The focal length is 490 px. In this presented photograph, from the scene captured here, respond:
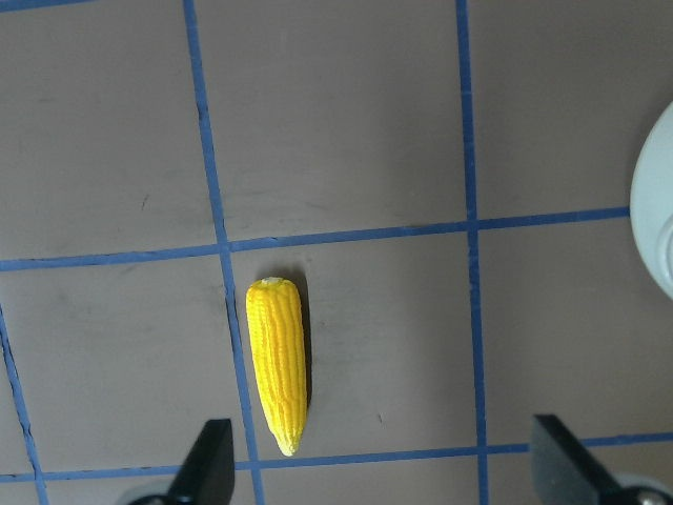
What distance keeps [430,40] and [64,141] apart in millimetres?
351

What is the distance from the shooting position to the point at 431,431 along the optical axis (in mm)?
503

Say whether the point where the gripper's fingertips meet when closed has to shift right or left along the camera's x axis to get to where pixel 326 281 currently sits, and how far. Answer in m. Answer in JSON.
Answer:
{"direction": "left", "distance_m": 0.026}

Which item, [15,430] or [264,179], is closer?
[264,179]

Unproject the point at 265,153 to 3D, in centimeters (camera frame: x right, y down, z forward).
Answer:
(-7.0, -9.2, 45.4)

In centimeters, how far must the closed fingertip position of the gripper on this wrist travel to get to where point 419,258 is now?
31.8

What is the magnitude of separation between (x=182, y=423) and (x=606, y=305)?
444 mm

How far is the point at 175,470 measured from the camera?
0.522m

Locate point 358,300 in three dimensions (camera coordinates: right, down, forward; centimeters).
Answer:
(1.7, 4.8, 47.9)

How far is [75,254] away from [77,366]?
119 millimetres

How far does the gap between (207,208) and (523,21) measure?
0.331 metres

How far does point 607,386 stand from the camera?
1.595 ft

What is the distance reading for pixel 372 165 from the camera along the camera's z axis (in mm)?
452

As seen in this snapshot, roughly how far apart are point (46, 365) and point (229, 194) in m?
0.267

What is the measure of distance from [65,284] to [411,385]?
1.187 feet

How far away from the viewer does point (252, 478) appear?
0.521 meters

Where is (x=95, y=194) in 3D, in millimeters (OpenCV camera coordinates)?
(-236, -55, 466)

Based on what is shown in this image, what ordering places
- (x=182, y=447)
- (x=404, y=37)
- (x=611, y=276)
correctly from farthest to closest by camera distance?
(x=182, y=447) → (x=611, y=276) → (x=404, y=37)

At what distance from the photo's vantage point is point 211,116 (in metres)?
0.449

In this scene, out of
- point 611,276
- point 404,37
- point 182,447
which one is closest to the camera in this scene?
point 404,37

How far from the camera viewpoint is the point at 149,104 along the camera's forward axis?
44.8cm

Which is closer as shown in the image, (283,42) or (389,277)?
(283,42)

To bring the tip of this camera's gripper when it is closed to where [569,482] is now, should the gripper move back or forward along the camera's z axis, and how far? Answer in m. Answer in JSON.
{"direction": "back", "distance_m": 0.041}

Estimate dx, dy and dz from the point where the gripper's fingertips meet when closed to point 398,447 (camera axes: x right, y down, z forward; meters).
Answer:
(0.048, 0.146, 0.347)

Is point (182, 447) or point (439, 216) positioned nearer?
point (439, 216)

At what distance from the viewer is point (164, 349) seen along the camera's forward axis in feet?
1.626

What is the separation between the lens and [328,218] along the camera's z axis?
0.464m
